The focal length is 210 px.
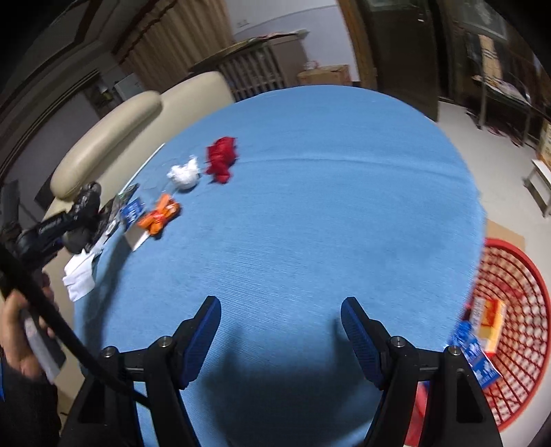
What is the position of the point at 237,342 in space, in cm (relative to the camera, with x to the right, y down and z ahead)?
(-3.4, 8.2, 15.7)

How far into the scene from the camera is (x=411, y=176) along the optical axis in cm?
19.6

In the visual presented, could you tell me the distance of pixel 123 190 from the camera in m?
0.521

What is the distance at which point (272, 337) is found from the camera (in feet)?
0.497

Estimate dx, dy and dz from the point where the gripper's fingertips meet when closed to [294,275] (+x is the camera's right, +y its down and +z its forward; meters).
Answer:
(0.012, -0.009, 0.048)

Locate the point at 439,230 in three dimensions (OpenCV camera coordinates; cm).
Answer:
(14.5, -1.1, 15.2)

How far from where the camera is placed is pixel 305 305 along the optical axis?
0.519ft

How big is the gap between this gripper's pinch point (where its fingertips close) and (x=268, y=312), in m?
0.042

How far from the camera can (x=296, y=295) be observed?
165 mm

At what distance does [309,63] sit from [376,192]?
7.955ft

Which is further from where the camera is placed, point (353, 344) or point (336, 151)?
point (336, 151)

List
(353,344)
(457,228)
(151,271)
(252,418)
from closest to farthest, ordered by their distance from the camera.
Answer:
(353,344) < (252,418) < (457,228) < (151,271)

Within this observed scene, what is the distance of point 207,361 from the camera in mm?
153

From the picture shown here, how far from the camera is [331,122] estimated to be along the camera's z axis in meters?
0.313

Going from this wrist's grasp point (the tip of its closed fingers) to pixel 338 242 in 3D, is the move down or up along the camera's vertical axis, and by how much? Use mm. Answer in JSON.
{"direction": "up", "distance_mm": 36}

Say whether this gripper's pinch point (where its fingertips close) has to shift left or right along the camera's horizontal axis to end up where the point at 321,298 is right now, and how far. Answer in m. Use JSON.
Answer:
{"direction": "right", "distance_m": 0.032}

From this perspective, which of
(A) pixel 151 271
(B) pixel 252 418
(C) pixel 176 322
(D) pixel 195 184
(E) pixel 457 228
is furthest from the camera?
(D) pixel 195 184

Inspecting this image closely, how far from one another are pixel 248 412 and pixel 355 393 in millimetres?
79

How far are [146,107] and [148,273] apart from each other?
0.667m

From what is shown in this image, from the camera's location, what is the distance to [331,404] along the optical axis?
10.9 centimetres

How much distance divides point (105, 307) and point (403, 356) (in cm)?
37.4

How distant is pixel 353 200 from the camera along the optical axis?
203mm

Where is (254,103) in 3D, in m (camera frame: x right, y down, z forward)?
(-0.074, -0.416, 0.533)

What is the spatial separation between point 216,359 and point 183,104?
0.891 metres

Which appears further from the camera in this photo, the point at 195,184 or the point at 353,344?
the point at 195,184

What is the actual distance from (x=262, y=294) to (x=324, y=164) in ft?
0.574

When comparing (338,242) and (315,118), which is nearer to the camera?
(338,242)
